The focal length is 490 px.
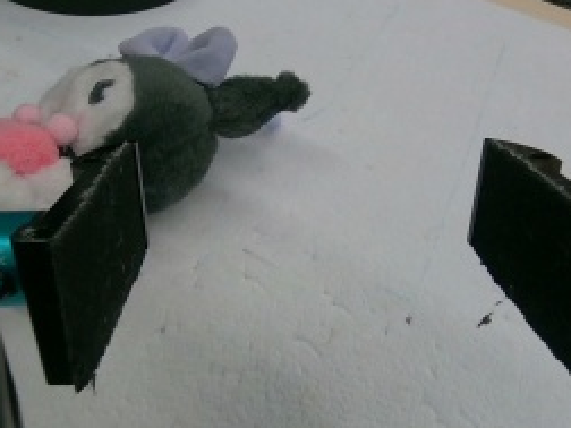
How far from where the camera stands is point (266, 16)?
0.949 feet

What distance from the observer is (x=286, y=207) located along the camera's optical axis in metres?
0.204

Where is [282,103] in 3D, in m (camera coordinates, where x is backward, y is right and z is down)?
(-0.179, -0.001, -0.041)

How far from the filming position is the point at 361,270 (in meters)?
0.190

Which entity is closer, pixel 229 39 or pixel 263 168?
pixel 229 39

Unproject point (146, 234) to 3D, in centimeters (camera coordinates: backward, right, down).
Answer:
(-11.2, -3.2, 0.5)

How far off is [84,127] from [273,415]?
0.106m

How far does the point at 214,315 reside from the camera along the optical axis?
0.170 m

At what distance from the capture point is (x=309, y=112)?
24.2 cm

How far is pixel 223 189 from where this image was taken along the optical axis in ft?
0.673

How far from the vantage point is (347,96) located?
0.829 ft

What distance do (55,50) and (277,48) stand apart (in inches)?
4.61

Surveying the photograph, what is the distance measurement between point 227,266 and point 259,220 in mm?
25

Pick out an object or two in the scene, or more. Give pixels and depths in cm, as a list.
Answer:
- plush (130, 116): 15.3 cm

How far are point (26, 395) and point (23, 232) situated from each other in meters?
0.099

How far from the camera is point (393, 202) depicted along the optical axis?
212 mm

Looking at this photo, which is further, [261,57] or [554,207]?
[261,57]

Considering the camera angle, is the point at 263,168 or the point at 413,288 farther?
the point at 263,168
